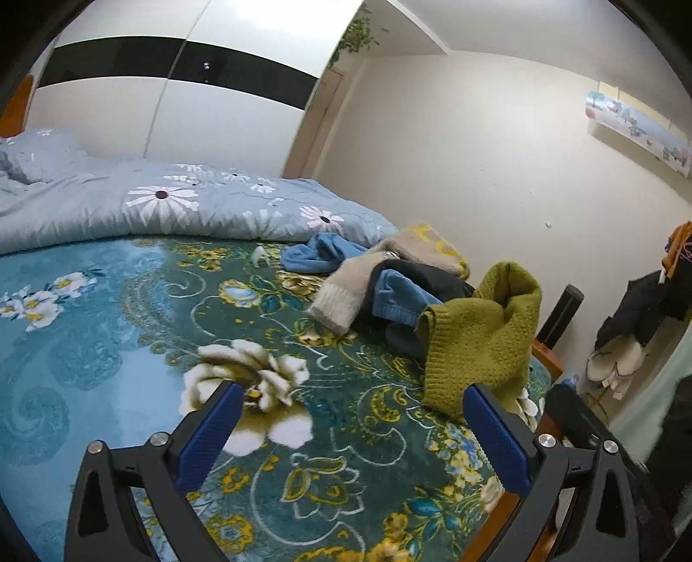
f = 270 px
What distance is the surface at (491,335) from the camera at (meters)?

0.362 m

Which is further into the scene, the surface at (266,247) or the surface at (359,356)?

The surface at (266,247)

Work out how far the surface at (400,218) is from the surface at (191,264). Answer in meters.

1.961 m

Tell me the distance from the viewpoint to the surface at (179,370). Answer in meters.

0.232 m

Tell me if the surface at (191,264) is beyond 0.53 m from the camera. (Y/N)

N

